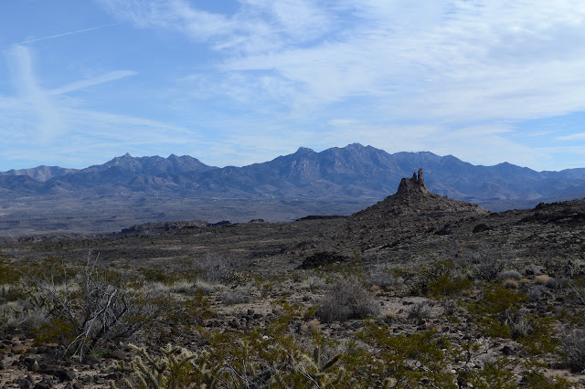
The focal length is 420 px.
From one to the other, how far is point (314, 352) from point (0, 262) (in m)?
12.7

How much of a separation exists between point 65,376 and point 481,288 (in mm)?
11232

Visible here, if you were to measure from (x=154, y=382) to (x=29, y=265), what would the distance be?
17.2m

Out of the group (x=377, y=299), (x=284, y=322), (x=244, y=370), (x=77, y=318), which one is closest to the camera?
(x=244, y=370)

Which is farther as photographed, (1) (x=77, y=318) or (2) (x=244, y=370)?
(1) (x=77, y=318)

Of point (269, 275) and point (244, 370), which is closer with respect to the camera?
point (244, 370)

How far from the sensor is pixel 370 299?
11172 mm

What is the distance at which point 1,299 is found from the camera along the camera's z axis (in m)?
11.0

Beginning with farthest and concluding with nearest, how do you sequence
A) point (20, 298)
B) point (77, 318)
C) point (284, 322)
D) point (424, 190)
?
point (424, 190), point (20, 298), point (77, 318), point (284, 322)

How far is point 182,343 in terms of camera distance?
26.7ft

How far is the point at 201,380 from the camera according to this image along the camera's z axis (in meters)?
4.85

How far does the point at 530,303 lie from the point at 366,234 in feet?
99.4

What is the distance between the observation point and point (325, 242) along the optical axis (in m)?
39.6

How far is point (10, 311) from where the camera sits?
29.5 feet

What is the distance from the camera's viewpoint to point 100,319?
26.0 feet

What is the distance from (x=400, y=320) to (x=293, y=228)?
47236 mm

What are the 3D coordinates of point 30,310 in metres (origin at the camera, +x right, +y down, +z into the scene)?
(-5.50, 2.45, 8.91)

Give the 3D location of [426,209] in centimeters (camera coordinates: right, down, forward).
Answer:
(1611, 181, 5100)

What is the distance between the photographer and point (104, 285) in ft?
26.3

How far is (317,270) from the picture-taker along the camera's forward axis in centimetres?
2125

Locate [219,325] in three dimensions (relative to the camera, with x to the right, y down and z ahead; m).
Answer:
(-1.64, 2.96, 9.57)

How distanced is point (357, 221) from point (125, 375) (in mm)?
46034
